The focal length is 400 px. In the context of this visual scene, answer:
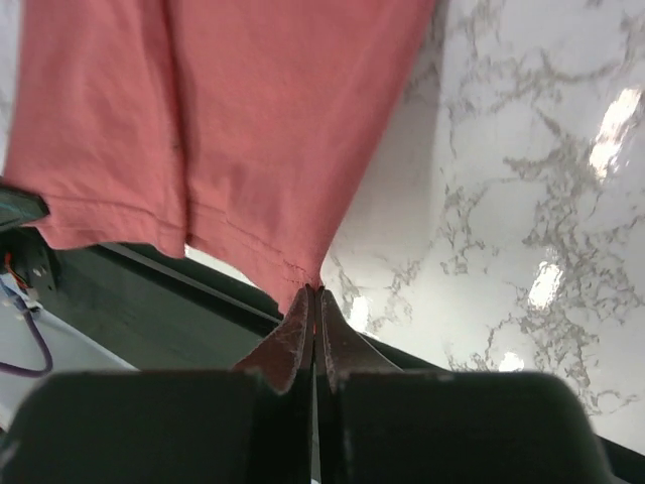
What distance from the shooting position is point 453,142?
0.161 meters

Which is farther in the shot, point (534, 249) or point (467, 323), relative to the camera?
point (467, 323)

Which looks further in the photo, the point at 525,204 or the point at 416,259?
the point at 416,259

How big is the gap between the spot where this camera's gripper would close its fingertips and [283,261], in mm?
68

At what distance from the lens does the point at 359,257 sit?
0.678 feet

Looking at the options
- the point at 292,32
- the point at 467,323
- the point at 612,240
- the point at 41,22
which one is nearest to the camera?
the point at 612,240

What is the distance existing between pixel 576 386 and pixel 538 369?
1.6 centimetres

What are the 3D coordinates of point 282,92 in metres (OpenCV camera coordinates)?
(-0.018, -0.070, 0.182)

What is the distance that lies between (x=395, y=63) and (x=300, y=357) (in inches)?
4.57

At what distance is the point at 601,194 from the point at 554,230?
0.80 inches

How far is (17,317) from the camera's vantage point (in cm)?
48.8

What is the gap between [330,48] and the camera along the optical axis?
164 millimetres

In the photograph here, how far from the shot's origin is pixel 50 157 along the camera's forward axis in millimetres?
233

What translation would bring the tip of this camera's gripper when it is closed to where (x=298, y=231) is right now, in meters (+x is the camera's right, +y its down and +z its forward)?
(-0.009, -0.026, 0.049)

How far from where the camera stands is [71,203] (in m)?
0.239

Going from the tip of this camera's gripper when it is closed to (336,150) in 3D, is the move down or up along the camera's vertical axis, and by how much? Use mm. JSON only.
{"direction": "up", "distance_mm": 60}

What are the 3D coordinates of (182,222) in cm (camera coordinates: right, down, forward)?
(-8.2, -1.2, 23.3)

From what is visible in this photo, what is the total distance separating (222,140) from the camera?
0.686 feet

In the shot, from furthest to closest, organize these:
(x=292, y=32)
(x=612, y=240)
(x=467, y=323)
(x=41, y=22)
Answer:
(x=41, y=22), (x=467, y=323), (x=292, y=32), (x=612, y=240)

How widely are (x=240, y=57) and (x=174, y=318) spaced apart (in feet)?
0.693

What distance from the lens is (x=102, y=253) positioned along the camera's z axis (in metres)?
0.338

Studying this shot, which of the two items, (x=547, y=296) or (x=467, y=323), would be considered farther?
(x=467, y=323)

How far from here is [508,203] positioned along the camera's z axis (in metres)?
0.159

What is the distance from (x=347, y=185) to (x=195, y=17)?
112 mm

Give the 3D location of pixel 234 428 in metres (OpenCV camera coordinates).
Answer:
(-0.007, 0.015, 0.031)

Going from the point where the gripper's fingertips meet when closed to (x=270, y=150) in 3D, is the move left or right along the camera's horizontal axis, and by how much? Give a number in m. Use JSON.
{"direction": "left", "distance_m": 0.023}

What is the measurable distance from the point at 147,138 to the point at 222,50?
6.9 centimetres
